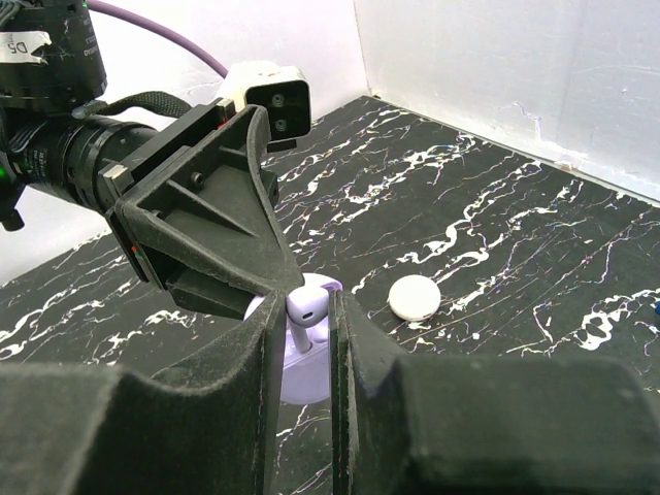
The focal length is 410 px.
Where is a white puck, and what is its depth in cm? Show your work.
Pixel: (414, 299)
Edge pixels: (389, 298), (440, 298)
Size in pixels = 440 - 389 = 51 px
True size ≈ 4.9 cm
Distance from the camera = focal length * true size / size in pixels = 410 * 4.9 / 51 = 39.4 cm
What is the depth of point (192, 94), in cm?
63.8
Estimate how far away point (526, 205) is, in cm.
46.9
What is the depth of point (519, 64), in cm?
51.4
